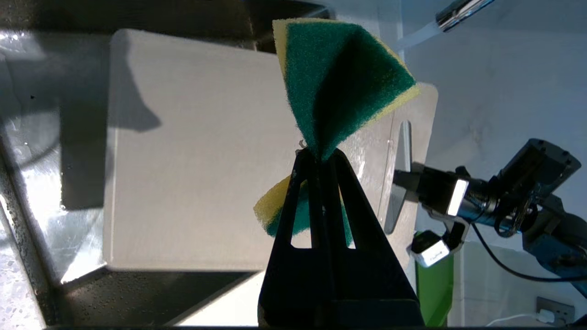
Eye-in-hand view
In the actual world, pixel (279, 117) is how far from the board at (197, 151) (inches)? No need to be exact.
4 inches
Pixel (189, 198) to pixel (257, 158), how far (inches)? No need to be exact.
3 inches
What distance separates pixel (195, 161) from pixel (185, 233) (inches)? No need to be exact.
3 inches
Measure how far pixel (541, 156) and pixel (184, 222) are from each other. Measure in inches. No need to be exact.
17 inches
Estimate how far from the lens pixel (185, 233) is. Measure in inches. No need to be exact.
13 inches
